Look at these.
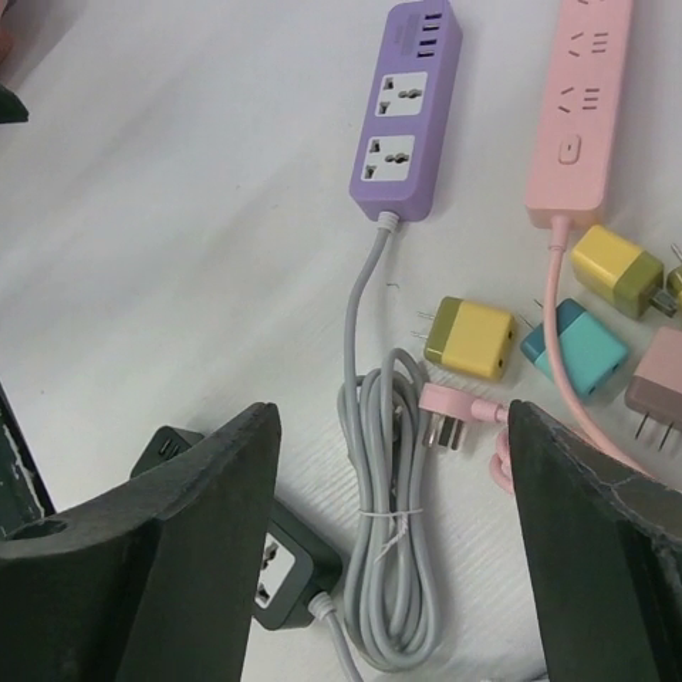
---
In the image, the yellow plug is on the right.
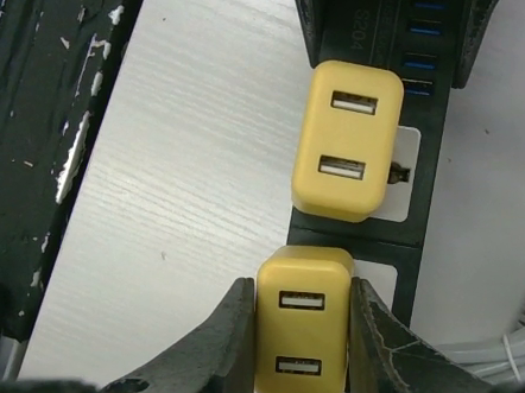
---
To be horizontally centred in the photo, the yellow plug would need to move left.
